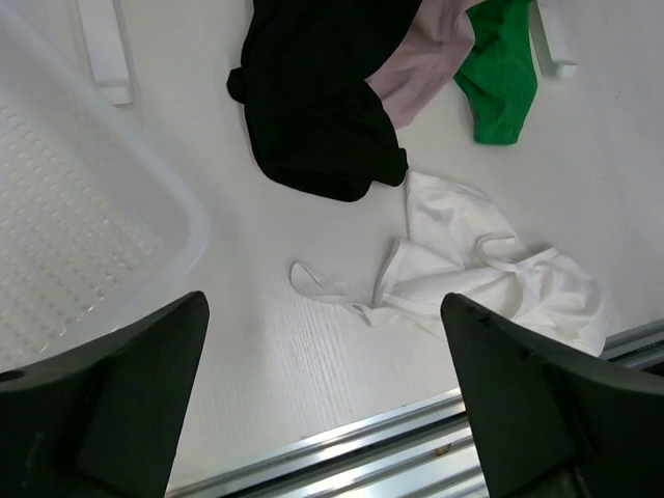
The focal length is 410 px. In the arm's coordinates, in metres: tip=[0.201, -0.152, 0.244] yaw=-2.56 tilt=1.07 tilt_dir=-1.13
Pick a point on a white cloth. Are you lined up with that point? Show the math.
White cloth: at (462, 248)
Going straight down, the gripper lands at: (264, 317)
Offset right in the picture ≈ 0.206 m
Offset up in the picture ≈ 0.078 m
Picture right, in the arm's axes = (cos(yaw), sin(yaw)) = (cos(-2.56), sin(-2.56)) = (-0.836, -0.549)
Picture up, in the arm's axes = (-sin(yaw), cos(yaw)) = (0.549, -0.836)
Move = offset right × picture right + offset up × picture up = 0.206 × (-0.836, -0.549) + 0.078 × (0.549, -0.836) = (-0.129, -0.178) m
New position = tip + move = (0.201, -0.152) + (-0.129, -0.178) = (0.072, -0.330) m
Distance to move = √((-0.129)² + (-0.178)²) = 0.220 m
Lined up (within 0.02 m)? 0.220 ≥ 0.02, so no
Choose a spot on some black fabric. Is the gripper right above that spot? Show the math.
Black fabric: at (322, 130)
Going straight down, the gripper lands at: (264, 317)
Offset right in the picture ≈ 0.040 m
Offset up in the picture ≈ 0.172 m
Picture right, in the arm's axes = (cos(yaw), sin(yaw)) = (cos(-2.56), sin(-2.56)) = (-0.836, -0.549)
Picture up, in the arm's axes = (-sin(yaw), cos(yaw)) = (0.549, -0.836)
Move = offset right × picture right + offset up × picture up = 0.040 × (-0.836, -0.549) + 0.172 × (0.549, -0.836) = (0.061, -0.166) m
New position = tip + move = (0.201, -0.152) + (0.061, -0.166) = (0.262, -0.318) m
Distance to move = √(0.061² + (-0.166)²) = 0.177 m
Lined up (within 0.02 m)? 0.177 ≥ 0.02, so no
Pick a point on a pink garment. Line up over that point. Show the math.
Pink garment: at (437, 46)
Going straight down, the gripper lands at: (264, 317)
Offset right in the picture ≈ 0.174 m
Offset up in the picture ≈ 0.302 m
Picture right, in the arm's axes = (cos(yaw), sin(yaw)) = (cos(-2.56), sin(-2.56)) = (-0.836, -0.549)
Picture up, in the arm's axes = (-sin(yaw), cos(yaw)) = (0.549, -0.836)
Move = offset right × picture right + offset up × picture up = 0.174 × (-0.836, -0.549) + 0.302 × (0.549, -0.836) = (0.020, -0.348) m
New position = tip + move = (0.201, -0.152) + (0.020, -0.348) = (0.221, -0.500) m
Distance to move = √(0.020² + (-0.348)²) = 0.349 m
Already lined up (within 0.02 m)? 0.349 ≥ 0.02, so no
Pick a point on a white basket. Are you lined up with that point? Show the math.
White basket: at (105, 228)
Going straight down, the gripper lands at: (264, 317)
Offset right in the picture ≈ -0.142 m
Offset up in the picture ≈ 0.073 m
Picture right, in the arm's axes = (cos(yaw), sin(yaw)) = (cos(-2.56), sin(-2.56)) = (-0.836, -0.549)
Picture up, in the arm's axes = (-sin(yaw), cos(yaw)) = (0.549, -0.836)
Move = offset right × picture right + offset up × picture up = -0.142 × (-0.836, -0.549) + 0.073 × (0.549, -0.836) = (0.159, 0.017) m
New position = tip + move = (0.201, -0.152) + (0.159, 0.017) = (0.360, -0.135) m
Distance to move = √(0.159² + 0.017²) = 0.160 m
Lined up (within 0.02 m)? 0.160 ≥ 0.02, so no
